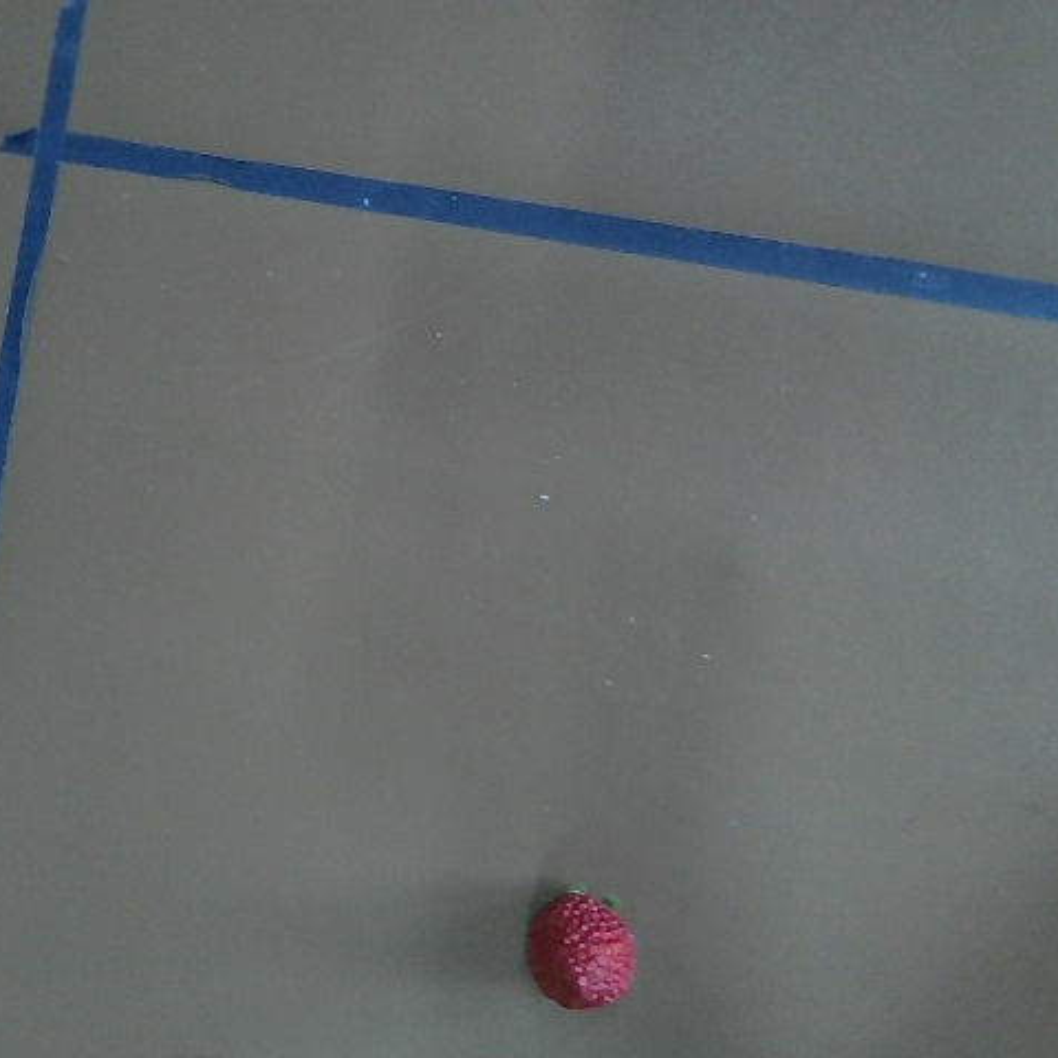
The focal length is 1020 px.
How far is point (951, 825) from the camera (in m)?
0.288
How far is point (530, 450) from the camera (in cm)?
30.9
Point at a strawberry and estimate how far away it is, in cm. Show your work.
Location: (578, 937)
Edges: (527, 949), (633, 949)
Size in pixels = 633 - 527 = 106 px
True size ≈ 3.0 cm
Depth = focal length · true size / size in pixels = 1020 · 3.0 / 106 = 28.9 cm
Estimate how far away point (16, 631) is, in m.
0.347
